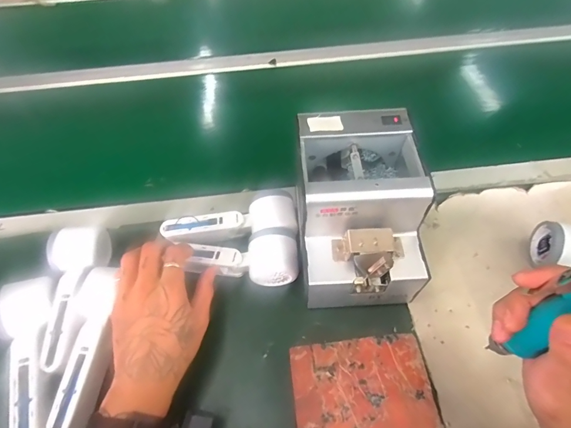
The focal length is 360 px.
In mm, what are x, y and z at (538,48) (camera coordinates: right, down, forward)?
(645, -422, 917)

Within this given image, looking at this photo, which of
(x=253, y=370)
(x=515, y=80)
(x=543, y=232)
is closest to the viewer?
(x=253, y=370)

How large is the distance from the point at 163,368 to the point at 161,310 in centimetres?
5.1

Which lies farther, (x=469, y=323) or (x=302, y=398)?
(x=469, y=323)

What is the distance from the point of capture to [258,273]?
414 mm

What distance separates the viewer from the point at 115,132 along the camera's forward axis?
850 millimetres

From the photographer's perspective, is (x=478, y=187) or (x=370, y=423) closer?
(x=370, y=423)

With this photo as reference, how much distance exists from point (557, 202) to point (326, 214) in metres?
0.372

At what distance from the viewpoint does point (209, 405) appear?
0.365 m

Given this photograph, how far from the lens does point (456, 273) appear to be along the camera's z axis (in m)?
0.443

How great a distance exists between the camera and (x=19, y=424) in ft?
1.085

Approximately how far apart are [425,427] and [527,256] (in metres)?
0.260

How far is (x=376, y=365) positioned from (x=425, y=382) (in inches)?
1.81

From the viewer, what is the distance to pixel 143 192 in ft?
3.020

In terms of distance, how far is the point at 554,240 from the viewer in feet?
1.349

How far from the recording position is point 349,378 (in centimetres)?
34.6

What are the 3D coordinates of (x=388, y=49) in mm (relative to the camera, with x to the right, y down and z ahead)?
(202, -325, 711)

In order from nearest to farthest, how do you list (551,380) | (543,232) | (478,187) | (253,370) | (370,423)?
(551,380), (370,423), (253,370), (543,232), (478,187)

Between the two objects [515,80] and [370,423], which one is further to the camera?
[515,80]

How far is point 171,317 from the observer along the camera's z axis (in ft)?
1.110

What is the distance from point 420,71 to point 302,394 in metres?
1.190

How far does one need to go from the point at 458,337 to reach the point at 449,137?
1288 mm

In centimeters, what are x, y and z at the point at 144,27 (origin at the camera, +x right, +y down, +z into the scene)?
(-37.3, -49.3, 94.8)
